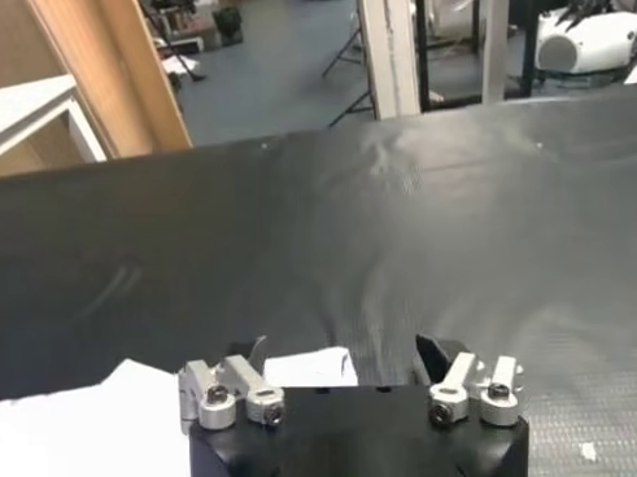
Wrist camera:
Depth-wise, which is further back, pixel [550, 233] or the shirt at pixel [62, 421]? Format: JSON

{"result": "pixel [550, 233]"}

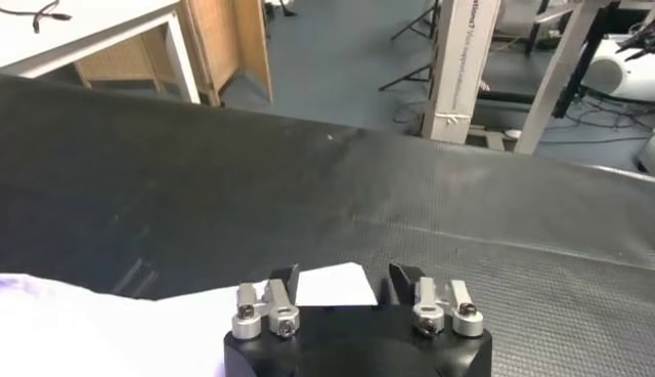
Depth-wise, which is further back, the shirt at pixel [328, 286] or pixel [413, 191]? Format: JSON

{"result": "pixel [413, 191]"}

